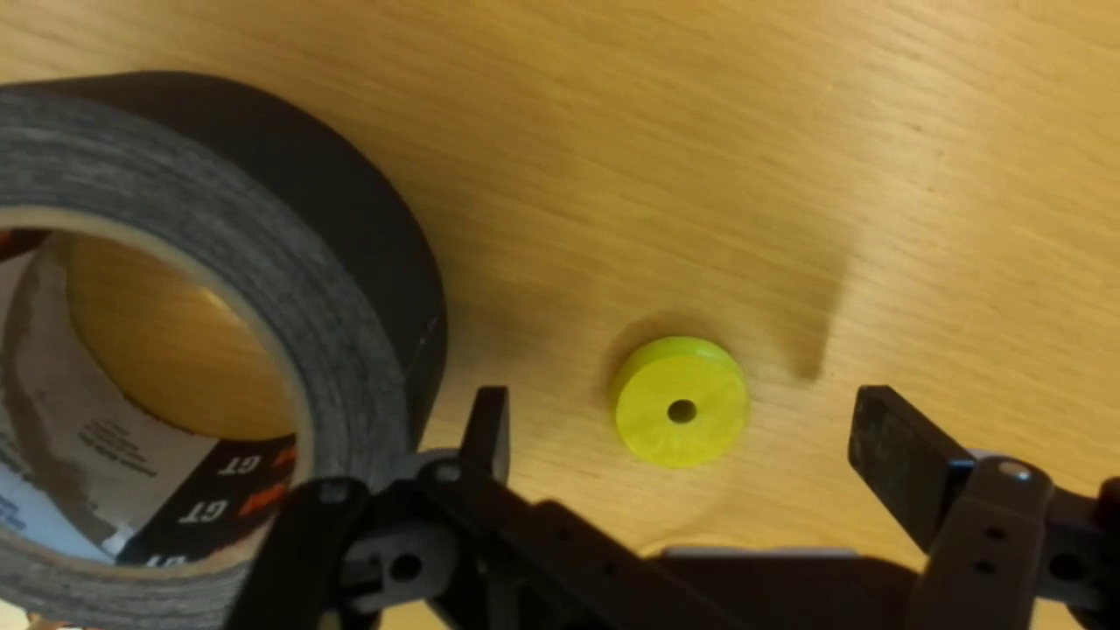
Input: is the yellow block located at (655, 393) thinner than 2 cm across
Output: nope
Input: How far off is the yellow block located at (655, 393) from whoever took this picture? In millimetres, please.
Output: The camera is 166 mm from the yellow block located at (655, 393).
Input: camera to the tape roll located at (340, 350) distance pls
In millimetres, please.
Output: About 118 mm.
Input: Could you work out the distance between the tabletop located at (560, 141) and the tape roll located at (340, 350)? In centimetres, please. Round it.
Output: I get 7 cm.
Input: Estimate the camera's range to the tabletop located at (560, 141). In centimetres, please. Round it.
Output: The tabletop located at (560, 141) sits about 15 cm away.
